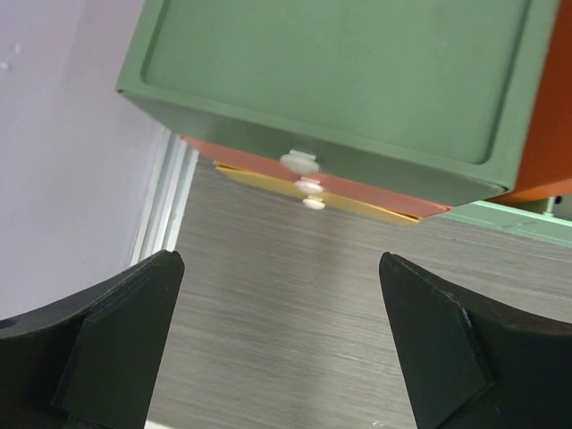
- nearer the camera, the spot at pixel (354,54) or the spot at pixel (479,316): the spot at pixel (479,316)
- nearer the camera, the spot at pixel (98,341) or the spot at pixel (253,295): the spot at pixel (98,341)
- nearer the camera, the spot at pixel (35,398) or the spot at pixel (187,110): the spot at pixel (35,398)
- the spot at pixel (253,295) to the spot at pixel (187,110) dist: 9.5 in
- the spot at pixel (110,88) depth (from camera): 12.9 in
- est. distance the spot at pixel (35,398) to the spot at pixel (110,88): 12.9 in
- estimated 3D distance, the spot at pixel (354,54) to the spot at pixel (479,316): 4.9 in
